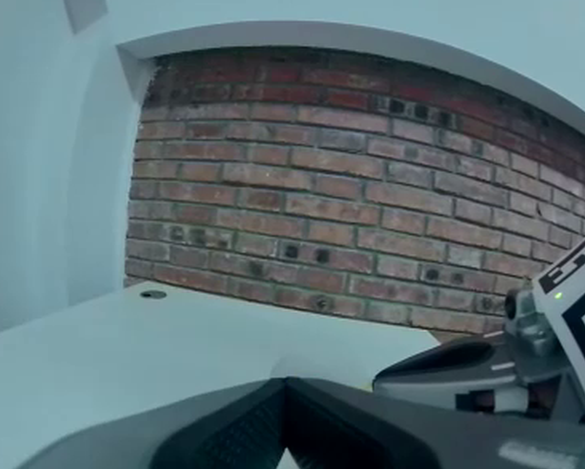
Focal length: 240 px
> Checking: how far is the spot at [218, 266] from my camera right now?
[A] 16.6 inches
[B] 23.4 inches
[B]
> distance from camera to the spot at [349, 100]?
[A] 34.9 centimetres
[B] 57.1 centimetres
[B]
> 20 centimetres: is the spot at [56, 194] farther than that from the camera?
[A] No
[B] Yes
[B]
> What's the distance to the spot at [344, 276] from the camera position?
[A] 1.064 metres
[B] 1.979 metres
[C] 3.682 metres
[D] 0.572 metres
[D]
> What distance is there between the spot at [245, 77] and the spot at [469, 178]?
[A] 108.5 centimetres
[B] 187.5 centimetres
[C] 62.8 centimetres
[C]
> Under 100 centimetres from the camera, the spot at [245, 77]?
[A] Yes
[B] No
[A]
